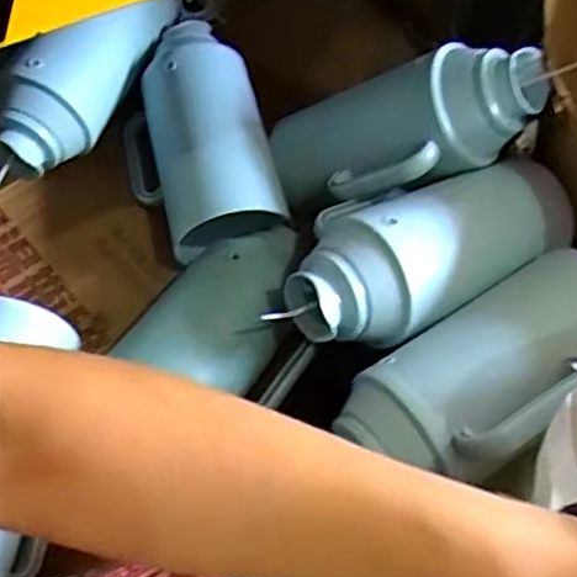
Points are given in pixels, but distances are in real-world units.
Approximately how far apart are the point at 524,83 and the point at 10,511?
720mm

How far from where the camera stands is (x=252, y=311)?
816 mm

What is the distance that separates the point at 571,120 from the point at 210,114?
411 mm

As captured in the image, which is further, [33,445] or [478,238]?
[478,238]

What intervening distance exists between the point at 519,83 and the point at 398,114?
0.444ft

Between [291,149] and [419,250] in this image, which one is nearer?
[419,250]

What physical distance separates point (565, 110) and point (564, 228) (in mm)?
149

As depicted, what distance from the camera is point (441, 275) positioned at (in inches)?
29.78

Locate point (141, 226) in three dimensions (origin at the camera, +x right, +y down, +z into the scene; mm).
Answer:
(-199, -84, 950)

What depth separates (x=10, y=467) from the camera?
0.278 metres

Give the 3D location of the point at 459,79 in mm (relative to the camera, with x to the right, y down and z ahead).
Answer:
(192, -237, 817)

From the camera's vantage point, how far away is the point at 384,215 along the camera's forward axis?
75.0cm

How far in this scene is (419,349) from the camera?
716mm

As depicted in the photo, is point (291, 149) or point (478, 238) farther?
point (291, 149)

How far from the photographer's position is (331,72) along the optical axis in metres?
0.983

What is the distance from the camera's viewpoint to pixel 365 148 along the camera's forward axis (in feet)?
2.930

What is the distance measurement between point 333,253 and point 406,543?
19.63 inches

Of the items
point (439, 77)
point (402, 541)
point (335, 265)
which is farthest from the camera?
point (439, 77)

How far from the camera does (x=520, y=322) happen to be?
72.5 centimetres

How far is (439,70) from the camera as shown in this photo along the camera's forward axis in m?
0.817

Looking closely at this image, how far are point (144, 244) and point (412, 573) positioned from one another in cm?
74.3

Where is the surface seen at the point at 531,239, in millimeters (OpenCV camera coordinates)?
(272, -55, 821)

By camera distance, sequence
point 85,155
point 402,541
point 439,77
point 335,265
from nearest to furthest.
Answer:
point 402,541 → point 335,265 → point 439,77 → point 85,155
